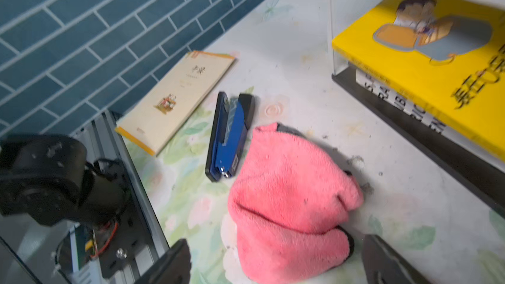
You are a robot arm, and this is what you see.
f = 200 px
Prompt: From the camera's view, does the blue stapler add to the count of things on the gripper's right side?
Response: No

Prompt: On the horizontal interval spanning the centers of the yellow book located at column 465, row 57 and the blue stapler, which end, right or left, is the blue stapler at?
Response: Left

Prompt: Would it be a mistake to say the blue stapler is farther from the camera than the yellow book?
Response: No

Prompt: To set a cup down right next to the yellow book, which side of the image should it go on, left or right?
Response: Right

Prompt: If the camera may only move in a straight line, which of the yellow book or the blue stapler is the shorter trip to bump?
Response: The yellow book

